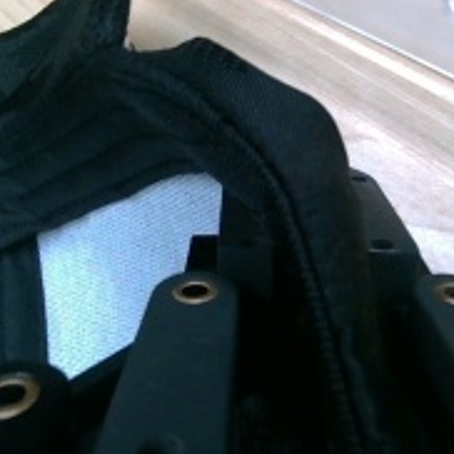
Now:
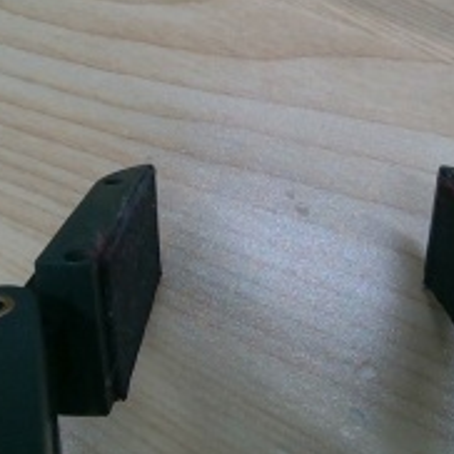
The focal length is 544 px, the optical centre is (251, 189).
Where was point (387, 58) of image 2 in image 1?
out of view
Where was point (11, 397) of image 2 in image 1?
on the gripper
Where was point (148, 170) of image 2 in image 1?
hidden
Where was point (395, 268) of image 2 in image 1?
out of view
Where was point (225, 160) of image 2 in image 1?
out of view
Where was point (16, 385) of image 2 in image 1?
on the gripper
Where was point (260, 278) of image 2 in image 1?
out of view
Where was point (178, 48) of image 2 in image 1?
out of view
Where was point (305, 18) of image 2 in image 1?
out of view
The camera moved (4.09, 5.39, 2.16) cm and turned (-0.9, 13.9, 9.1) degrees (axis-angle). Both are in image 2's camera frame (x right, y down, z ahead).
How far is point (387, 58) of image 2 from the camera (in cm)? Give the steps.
Same point in image 1: out of view, so can't triangulate
Depth by eye ≈ 13.7 cm
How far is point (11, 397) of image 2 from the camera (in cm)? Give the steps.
Same point in image 1: it moves with the camera, so can't triangulate
Depth by eye ≈ 5.1 cm
